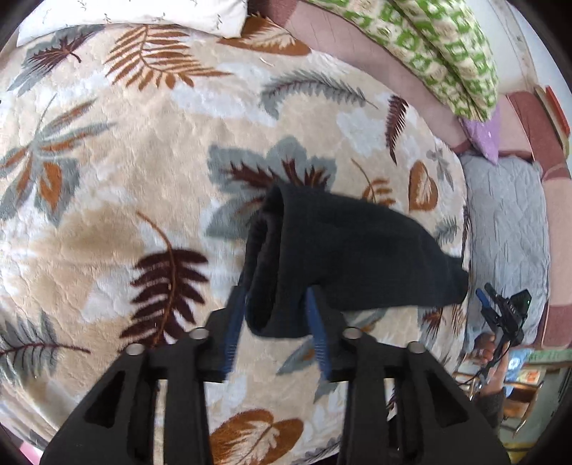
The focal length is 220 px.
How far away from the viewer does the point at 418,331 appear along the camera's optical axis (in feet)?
0.987

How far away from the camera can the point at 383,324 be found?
0.262m

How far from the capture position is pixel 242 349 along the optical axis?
174 millimetres

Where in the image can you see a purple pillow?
[483,132]

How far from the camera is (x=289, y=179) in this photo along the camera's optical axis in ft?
0.727

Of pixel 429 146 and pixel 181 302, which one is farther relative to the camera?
pixel 429 146

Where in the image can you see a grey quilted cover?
(507, 229)

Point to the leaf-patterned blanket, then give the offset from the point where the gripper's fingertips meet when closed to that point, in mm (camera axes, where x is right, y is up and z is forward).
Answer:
(126, 179), offset (-122, 80, 15)

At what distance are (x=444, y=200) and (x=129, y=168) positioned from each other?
22.75 inches

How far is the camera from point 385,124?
328mm

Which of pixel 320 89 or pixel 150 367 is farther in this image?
pixel 320 89

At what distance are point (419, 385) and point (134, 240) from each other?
188 mm

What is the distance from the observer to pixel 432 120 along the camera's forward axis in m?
0.412

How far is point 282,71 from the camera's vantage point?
24.2 centimetres

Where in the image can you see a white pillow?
(143, 14)

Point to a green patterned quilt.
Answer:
(429, 46)

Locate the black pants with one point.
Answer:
[342, 251]

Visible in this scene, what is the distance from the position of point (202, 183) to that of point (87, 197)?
10.3 centimetres

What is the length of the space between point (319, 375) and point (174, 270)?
0.186 m

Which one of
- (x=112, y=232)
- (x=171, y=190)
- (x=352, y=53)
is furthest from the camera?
(x=352, y=53)

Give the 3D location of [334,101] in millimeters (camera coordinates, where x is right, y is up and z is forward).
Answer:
(87, 196, 274)

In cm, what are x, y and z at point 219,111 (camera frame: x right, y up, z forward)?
(-5.7, 12.6, 19.5)

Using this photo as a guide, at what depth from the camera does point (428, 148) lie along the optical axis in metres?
0.409
